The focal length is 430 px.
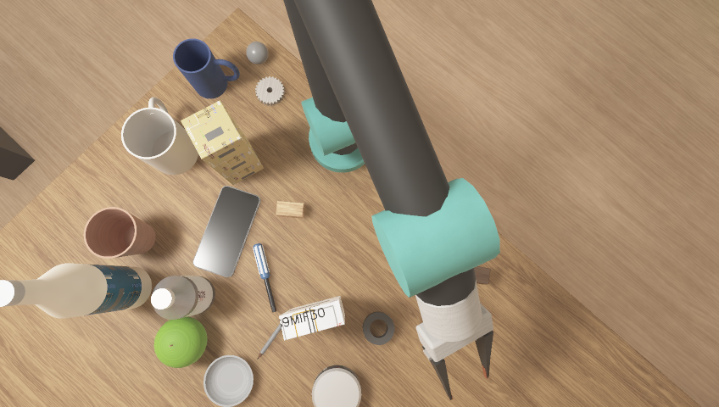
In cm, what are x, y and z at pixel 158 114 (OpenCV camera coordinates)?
(-35.0, -15.5, 74.9)

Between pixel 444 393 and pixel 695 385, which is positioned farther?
pixel 695 385

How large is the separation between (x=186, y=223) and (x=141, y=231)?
0.10 meters

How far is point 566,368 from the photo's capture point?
0.79 metres

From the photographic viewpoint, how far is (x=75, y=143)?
5.649 ft

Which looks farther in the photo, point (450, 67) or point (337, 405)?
point (450, 67)

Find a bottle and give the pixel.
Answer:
(182, 296)

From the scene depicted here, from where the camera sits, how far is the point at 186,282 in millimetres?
682

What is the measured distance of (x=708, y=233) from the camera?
5.722ft

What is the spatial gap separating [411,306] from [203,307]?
369 millimetres

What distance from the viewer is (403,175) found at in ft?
1.40

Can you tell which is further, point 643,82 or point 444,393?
point 643,82

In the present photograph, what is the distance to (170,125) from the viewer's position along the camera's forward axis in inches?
31.79

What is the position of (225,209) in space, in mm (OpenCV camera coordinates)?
(-252, 12, 807)

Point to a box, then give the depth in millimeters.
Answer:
(312,318), 624 millimeters

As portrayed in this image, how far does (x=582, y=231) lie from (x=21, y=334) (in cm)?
178.4

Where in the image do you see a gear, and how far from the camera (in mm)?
[266, 87], 846 mm

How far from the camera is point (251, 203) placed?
81.1cm

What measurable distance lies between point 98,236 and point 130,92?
1257mm

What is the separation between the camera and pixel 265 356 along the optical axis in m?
0.77
